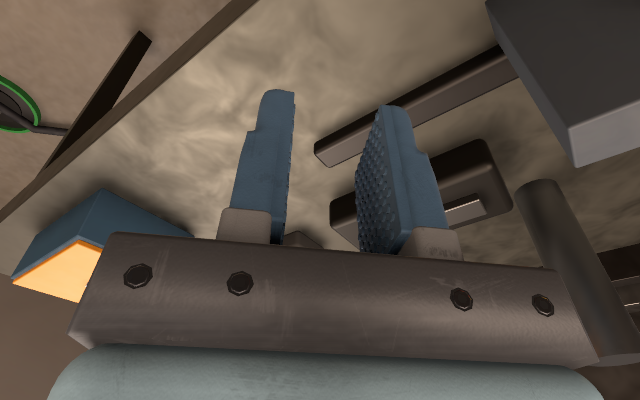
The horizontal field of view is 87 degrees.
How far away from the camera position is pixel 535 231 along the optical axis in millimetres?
435

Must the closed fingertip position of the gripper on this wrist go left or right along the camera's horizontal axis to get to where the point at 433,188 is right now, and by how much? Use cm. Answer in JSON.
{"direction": "right", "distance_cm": 2.8}

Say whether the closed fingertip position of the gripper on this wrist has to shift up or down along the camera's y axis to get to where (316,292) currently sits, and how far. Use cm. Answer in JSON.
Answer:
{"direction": "down", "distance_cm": 4.0}

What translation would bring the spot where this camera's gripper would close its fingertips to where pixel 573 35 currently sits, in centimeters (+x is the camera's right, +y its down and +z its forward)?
(15.5, -8.0, 8.4)

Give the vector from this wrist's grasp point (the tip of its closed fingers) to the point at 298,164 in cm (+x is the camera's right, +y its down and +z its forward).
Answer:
(-3.1, -2.3, 31.0)

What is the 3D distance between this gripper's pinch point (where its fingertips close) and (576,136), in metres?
0.152

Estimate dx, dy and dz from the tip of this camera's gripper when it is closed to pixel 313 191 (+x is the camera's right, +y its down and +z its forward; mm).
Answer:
(-12, 11, 353)

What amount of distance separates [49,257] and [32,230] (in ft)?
0.469

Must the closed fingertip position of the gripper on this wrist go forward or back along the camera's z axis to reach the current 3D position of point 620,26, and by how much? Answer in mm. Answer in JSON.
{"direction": "forward", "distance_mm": 68}

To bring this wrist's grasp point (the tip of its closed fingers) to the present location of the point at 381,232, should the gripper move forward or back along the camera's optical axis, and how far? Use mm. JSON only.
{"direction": "back", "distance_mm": 31}

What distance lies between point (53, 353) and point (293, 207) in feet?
8.073

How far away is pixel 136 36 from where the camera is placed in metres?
1.129

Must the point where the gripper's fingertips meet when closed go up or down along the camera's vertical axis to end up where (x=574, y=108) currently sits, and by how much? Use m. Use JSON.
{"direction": "up", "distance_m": 0.027}

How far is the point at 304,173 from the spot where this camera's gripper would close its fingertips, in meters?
0.324

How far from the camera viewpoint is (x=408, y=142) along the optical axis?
0.105 m

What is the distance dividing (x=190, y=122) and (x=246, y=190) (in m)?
0.340

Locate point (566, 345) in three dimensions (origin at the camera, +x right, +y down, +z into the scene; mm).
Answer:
(47, 28, 65)

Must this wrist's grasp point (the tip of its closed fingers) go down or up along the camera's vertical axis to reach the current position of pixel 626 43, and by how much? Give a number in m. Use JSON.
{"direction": "up", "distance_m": 0.064}

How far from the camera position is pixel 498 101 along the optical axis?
0.361 meters

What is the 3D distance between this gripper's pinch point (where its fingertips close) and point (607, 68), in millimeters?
175
